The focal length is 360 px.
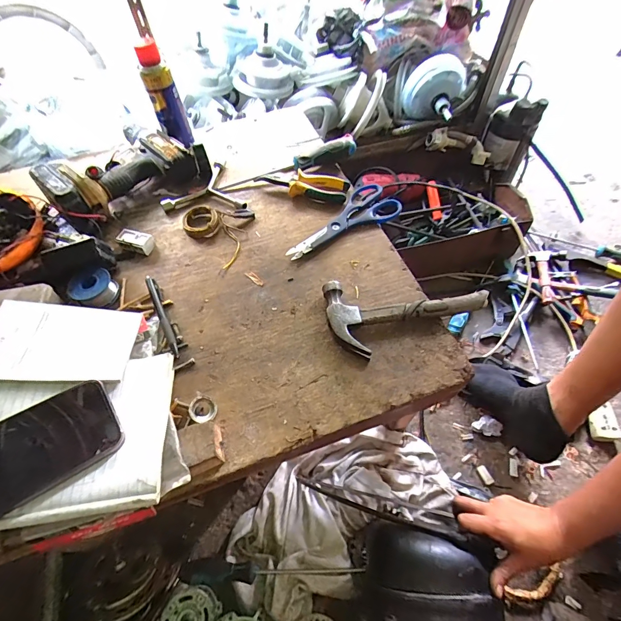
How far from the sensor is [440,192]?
2.816 feet

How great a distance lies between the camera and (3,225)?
0.482 m

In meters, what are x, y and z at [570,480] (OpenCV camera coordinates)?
(0.465, 0.303, 0.636)

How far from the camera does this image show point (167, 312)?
477 mm

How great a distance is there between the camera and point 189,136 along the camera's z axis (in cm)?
65.8

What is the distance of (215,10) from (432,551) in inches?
43.02

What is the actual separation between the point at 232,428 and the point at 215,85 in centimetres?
81.3

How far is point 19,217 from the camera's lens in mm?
489

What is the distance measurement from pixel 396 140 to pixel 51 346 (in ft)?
2.800

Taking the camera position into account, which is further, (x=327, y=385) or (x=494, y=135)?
(x=494, y=135)

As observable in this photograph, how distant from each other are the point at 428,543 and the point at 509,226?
2.226 ft

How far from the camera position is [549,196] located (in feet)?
3.242

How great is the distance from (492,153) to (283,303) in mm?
753

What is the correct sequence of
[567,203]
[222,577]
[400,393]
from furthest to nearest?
1. [567,203]
2. [222,577]
3. [400,393]

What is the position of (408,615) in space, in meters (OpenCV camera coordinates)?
(0.115, 0.359, 0.420)

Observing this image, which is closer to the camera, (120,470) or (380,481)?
(120,470)

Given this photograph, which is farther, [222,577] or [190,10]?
[190,10]

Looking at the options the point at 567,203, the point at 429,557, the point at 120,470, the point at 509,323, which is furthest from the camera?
the point at 567,203

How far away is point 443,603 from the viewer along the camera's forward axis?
0.418 m

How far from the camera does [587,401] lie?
0.531 meters

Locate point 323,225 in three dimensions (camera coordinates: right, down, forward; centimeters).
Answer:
(2.1, -13.0, 54.7)

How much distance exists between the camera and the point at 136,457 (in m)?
0.330

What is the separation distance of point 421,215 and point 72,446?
847 mm
